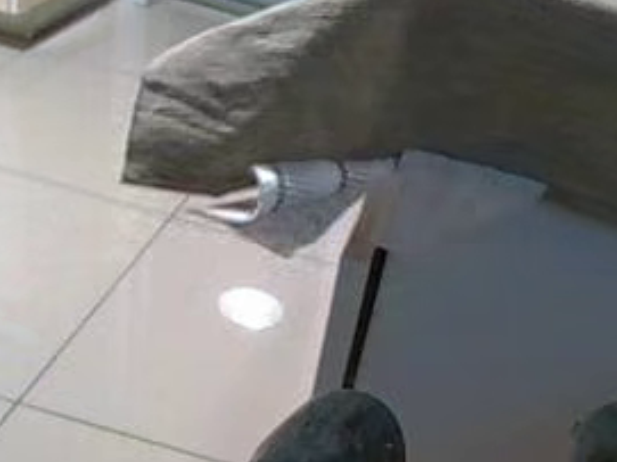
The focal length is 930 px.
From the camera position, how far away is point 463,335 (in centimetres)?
45.9

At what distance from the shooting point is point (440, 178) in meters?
0.412

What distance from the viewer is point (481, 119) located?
0.394m

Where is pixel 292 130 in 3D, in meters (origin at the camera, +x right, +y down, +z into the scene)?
(-0.006, -0.040, 0.380)

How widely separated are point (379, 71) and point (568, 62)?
78 millimetres

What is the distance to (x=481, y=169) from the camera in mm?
405

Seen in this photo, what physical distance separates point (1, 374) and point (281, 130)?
0.892 m

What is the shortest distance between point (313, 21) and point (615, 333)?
210mm

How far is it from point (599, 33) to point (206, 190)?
0.561ft

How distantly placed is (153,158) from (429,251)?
13.9 cm

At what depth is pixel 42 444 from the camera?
1.069m

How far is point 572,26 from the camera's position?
1.207 ft

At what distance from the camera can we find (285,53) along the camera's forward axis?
375mm

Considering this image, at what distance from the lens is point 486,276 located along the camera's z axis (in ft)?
1.439

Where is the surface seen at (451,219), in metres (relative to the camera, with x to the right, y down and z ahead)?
(0.067, -0.005, 0.423)

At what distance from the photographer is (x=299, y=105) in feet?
1.242

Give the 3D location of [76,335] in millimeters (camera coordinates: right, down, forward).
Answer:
(-308, 143, 1246)
